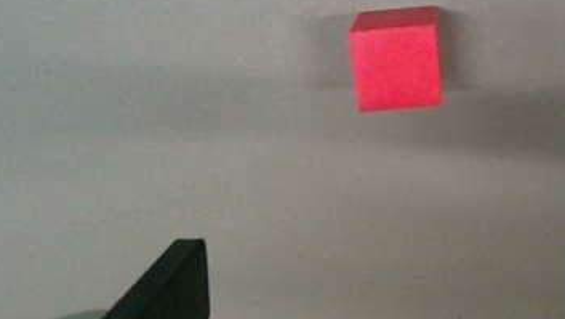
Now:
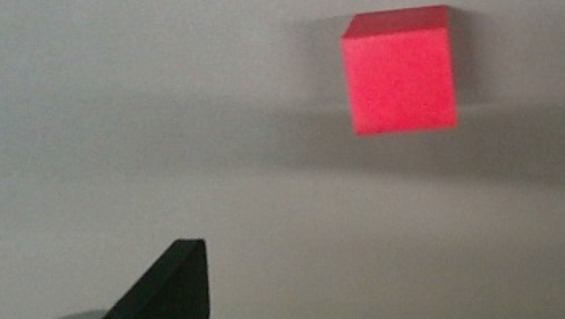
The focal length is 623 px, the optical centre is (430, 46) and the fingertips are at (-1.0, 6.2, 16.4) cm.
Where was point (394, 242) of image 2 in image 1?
[388, 206]
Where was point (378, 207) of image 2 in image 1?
[374, 175]
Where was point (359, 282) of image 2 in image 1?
[354, 242]
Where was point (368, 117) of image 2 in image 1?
[369, 98]
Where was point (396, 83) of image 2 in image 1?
[395, 68]
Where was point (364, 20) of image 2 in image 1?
[368, 16]
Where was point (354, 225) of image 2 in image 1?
[351, 190]
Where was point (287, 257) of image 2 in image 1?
[286, 220]
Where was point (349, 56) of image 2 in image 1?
[355, 47]
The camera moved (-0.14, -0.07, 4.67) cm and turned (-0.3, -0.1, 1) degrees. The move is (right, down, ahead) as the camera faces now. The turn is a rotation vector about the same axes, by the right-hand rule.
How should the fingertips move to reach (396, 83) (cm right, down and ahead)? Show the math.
Same point in image 1: (395, 68)
Lens distortion: small, but the shift is too small to rely on once the turn is undone
Depth ≈ 19.3 cm
Right of the camera = (x - centre x) × depth / focal length = (396 - 430) × 19.3 / 623 = -1.1 cm
Down from the camera = (y - centre y) × depth / focal length = (83 - 46) × 19.3 / 623 = 1.1 cm
Offset = (right, down, depth) - fingertips = (-1.1, 1.1, 19.3) - (-1.0, 6.2, 16.4) = (-0.1, -5.1, 2.9) cm
Would closing now pinch that exact spot? no
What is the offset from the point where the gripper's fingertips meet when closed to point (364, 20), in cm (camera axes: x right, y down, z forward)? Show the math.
Same point in image 1: (368, 16)
Lens distortion: small
Corrected for the turn = (368, 16) rotated by (0.3, 0.1, -1) degrees = (369, 14)
Parallax in y = 14 - 20 = -6 px, too small to triangulate
Depth ≈ 21.4 cm
Right of the camera = (x - centre x) × depth / focal length = (364 - 430) × 21.4 / 623 = -2.3 cm
Down from the camera = (y - centre y) × depth / focal length = (20 - 46) × 21.4 / 623 = -0.9 cm
Offset = (right, down, depth) - fingertips = (-2.3, -0.9, 21.4) - (-1.0, 6.2, 16.4) = (-1.3, -7.1, 5.0) cm
Would closing now pinch that exact spot? no
